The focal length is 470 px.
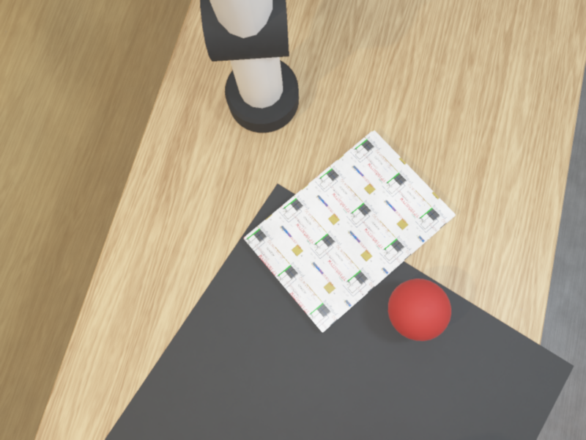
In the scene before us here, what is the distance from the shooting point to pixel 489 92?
583 millimetres

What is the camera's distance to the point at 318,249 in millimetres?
536

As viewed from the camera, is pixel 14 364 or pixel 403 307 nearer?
pixel 403 307

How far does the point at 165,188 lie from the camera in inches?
22.48

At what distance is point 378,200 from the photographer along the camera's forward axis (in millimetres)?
546

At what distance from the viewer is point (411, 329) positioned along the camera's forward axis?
47.4cm

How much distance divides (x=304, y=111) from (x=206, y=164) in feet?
0.450

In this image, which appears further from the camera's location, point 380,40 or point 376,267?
point 380,40

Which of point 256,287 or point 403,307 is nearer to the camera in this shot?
point 403,307

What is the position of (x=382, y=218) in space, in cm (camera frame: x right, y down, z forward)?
(10.3, -0.2, 54.1)

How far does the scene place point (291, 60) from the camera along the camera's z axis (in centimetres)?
60.2

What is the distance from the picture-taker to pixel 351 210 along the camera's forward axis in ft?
1.786

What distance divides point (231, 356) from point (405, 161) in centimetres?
30.4

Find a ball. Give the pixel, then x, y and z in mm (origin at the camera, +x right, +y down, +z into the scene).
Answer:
(419,309), at (125, 89, 467)

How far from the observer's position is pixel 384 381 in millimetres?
514

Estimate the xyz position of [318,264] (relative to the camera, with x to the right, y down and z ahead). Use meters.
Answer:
(0.029, 0.050, 0.532)

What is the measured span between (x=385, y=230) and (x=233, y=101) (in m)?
0.233

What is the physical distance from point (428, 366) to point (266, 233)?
23.1cm

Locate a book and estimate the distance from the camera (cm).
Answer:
(349, 229), 54.0 cm
